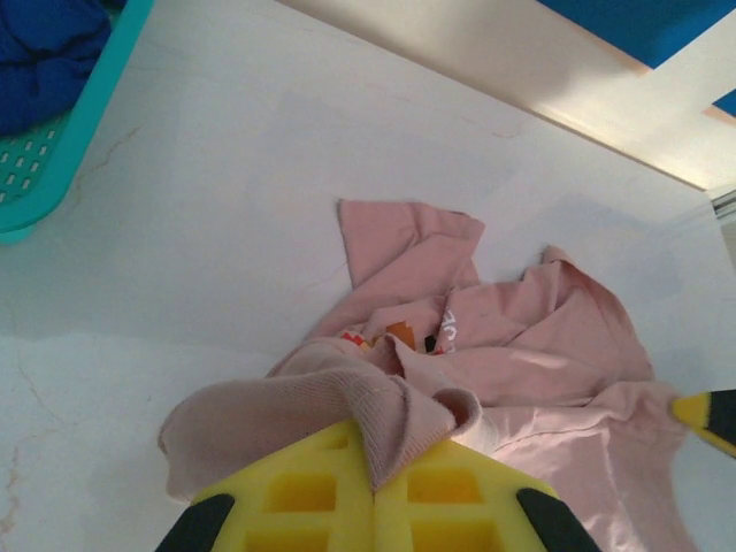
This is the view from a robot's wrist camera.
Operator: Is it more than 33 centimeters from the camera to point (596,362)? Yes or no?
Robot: Yes
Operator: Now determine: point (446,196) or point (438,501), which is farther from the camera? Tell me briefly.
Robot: Comparing point (446,196) with point (438,501), the object at greater depth is point (446,196).
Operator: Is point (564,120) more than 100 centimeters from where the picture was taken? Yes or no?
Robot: No
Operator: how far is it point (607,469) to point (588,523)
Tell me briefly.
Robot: The 3D distance between point (607,469) and point (588,523) comes to 6.3 centimeters.
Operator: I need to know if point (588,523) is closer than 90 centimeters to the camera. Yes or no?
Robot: Yes
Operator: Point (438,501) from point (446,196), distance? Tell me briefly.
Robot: Taking depth into account, point (438,501) and point (446,196) are 45.1 centimeters apart.
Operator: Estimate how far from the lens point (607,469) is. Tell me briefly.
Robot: Seen from the camera, point (607,469) lies at a depth of 43.5 centimeters.
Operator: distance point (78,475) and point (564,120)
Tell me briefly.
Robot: The distance separating point (78,475) and point (564,120) is roughly 69.7 centimeters.
